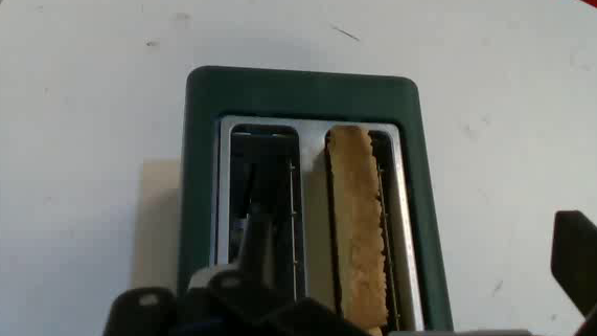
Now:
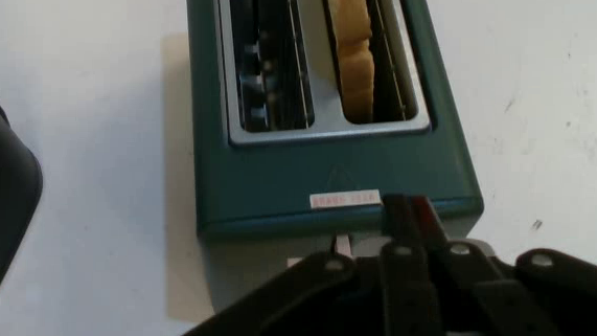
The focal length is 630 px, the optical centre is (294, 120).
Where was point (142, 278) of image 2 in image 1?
out of view
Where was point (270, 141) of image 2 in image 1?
out of view
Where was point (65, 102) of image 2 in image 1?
[26, 230]
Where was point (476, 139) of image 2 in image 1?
[460, 324]
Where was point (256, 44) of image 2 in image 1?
[246, 217]
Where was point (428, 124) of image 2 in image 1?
out of view
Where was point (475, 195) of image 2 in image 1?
out of view
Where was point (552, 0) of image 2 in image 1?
[550, 169]
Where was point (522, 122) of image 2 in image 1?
[508, 309]
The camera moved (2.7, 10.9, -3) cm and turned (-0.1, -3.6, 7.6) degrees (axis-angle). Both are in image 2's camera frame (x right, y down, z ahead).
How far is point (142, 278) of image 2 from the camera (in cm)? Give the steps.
Match in image 1: out of view, so can't triangulate
Depth ≈ 40.9 cm
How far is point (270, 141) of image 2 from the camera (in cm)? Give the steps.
Match in image 1: out of view, so can't triangulate
Depth ≈ 28.1 cm
